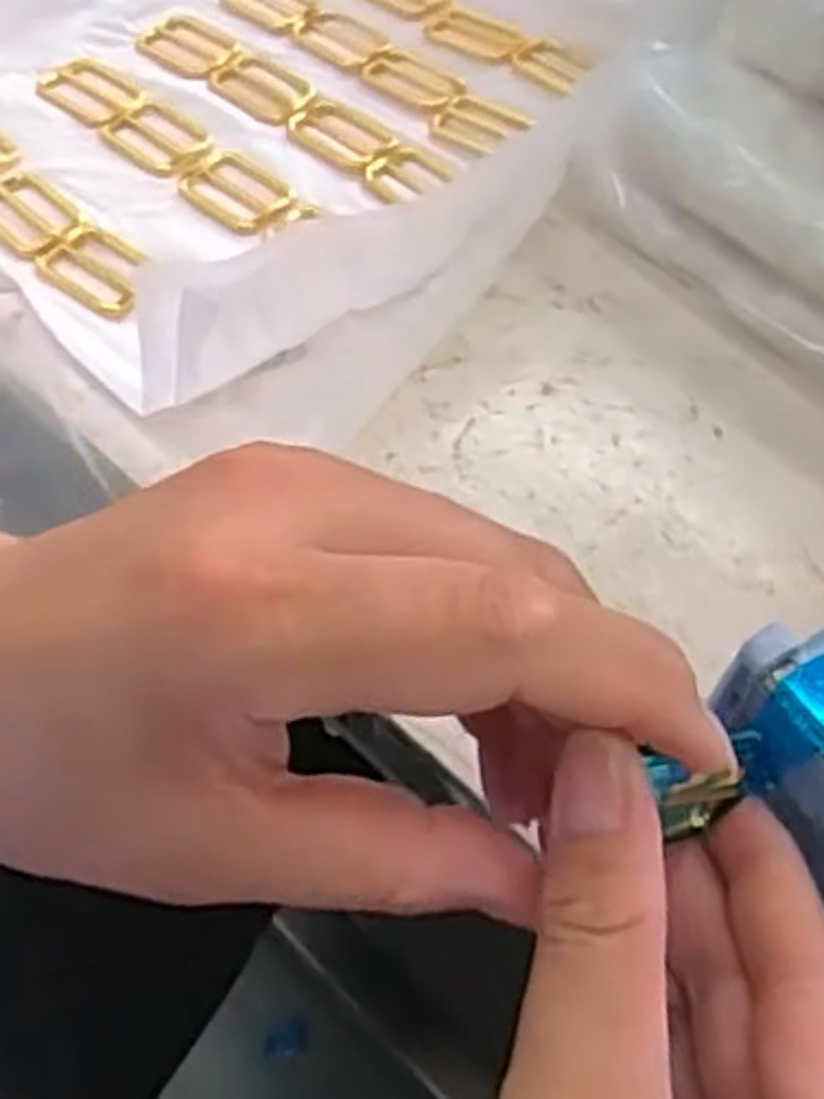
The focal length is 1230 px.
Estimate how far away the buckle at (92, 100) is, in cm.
53.0
